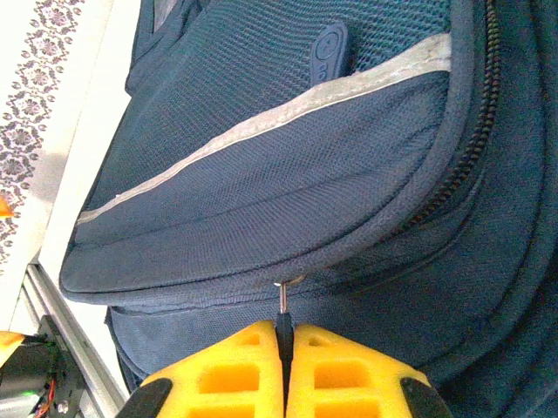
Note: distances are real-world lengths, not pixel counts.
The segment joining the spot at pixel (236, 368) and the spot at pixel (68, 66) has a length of 80.1 centimetres.
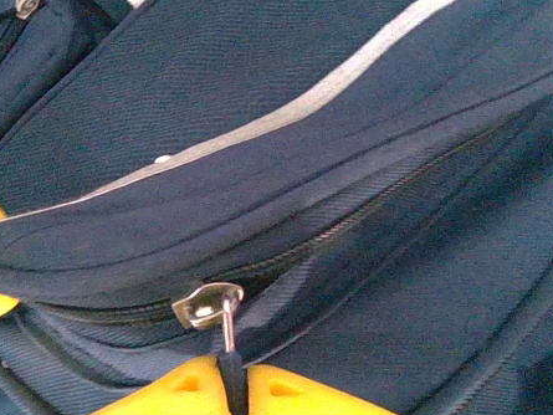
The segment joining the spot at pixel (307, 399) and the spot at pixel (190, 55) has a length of 14.5 centimetres.
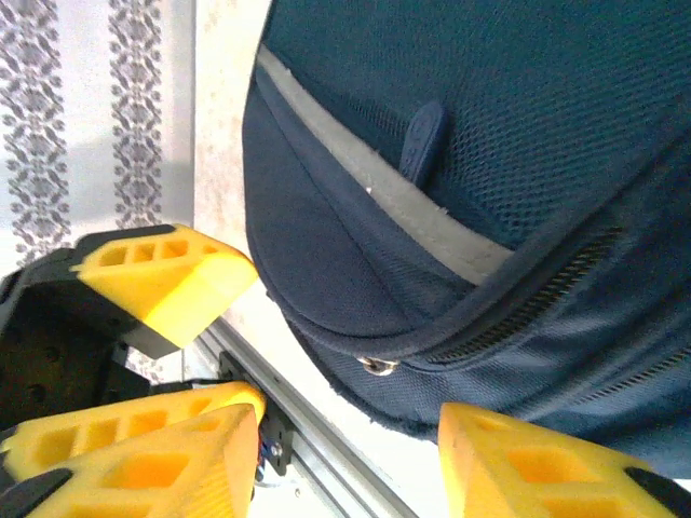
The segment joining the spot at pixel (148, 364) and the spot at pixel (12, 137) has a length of 41.1 centimetres.
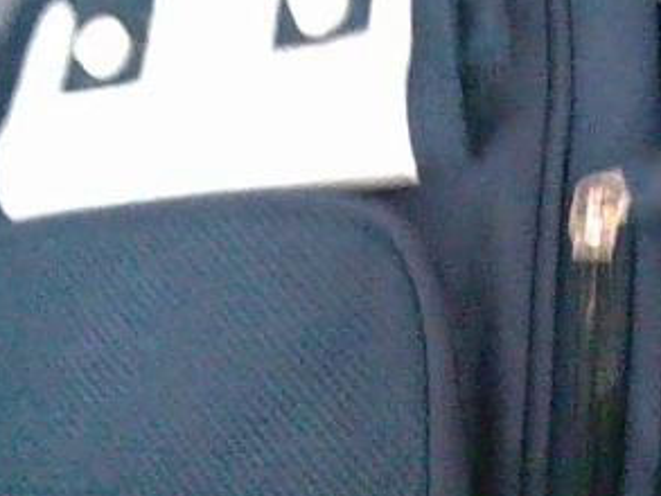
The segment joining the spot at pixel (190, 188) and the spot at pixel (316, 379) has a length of 5.9 centimetres.
